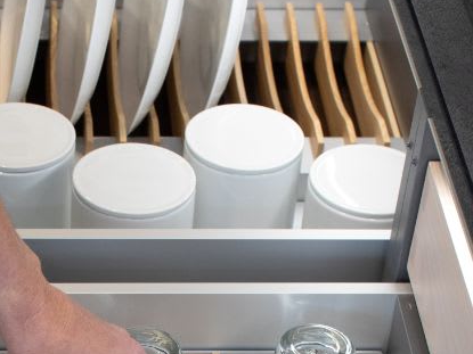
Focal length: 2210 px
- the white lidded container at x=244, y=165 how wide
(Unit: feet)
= 0.3
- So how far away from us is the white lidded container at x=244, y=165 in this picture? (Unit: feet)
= 5.1
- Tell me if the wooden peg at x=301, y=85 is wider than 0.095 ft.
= No.
